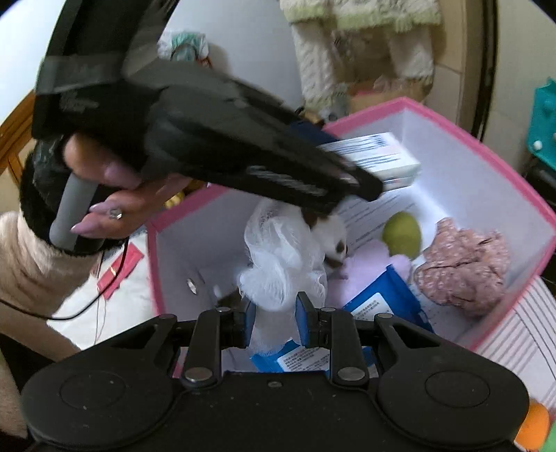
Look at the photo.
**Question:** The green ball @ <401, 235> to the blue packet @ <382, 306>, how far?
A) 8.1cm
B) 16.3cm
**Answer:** A) 8.1cm

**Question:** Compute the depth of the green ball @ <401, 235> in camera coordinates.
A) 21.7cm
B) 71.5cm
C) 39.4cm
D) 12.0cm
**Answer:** A) 21.7cm

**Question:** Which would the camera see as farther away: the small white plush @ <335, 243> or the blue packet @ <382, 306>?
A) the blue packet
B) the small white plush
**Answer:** B) the small white plush

